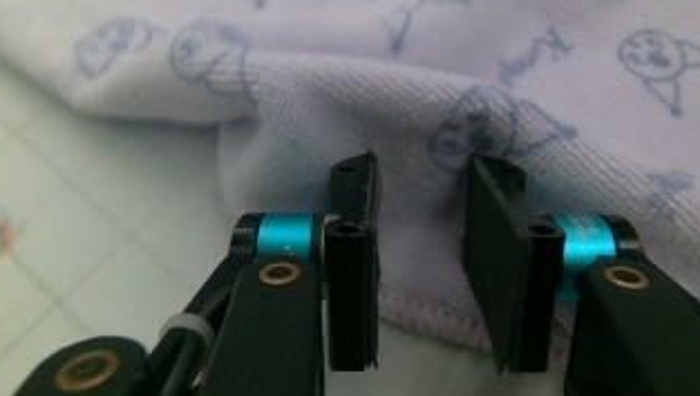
[INFO] camera-to-point at (59, 280) distance: 11.3 cm
[INFO] camera-to-point at (365, 303) distance: 7.6 cm
[INFO] camera-to-stitched hem seen at (428, 314) distance: 8.9 cm
[INFO] camera-to-point at (470, 291) distance: 9.1 cm
[INFO] camera-to-point at (383, 347) distance: 10.3 cm
[INFO] camera-to-point at (486, 133) distance: 9.1 cm
[INFO] the point at (318, 153) depth estimate: 9.6 cm
